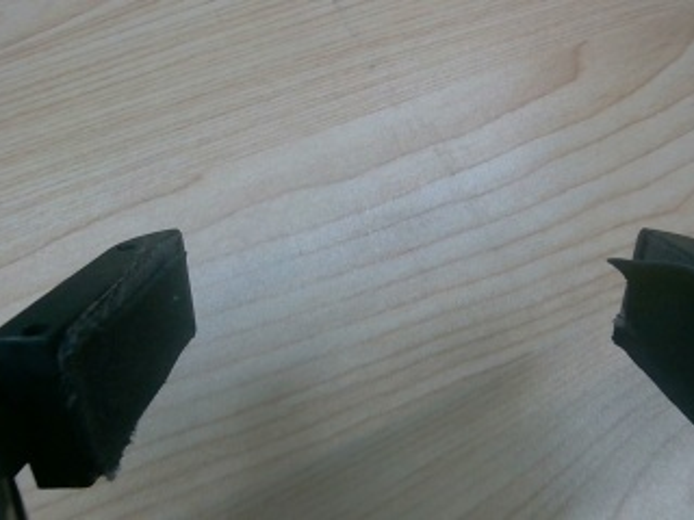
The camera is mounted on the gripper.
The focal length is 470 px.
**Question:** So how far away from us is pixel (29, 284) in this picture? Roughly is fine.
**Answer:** 13 centimetres

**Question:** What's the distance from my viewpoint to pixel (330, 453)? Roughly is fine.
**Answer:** 11 centimetres

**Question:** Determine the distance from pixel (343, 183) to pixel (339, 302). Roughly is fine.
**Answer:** 4 centimetres

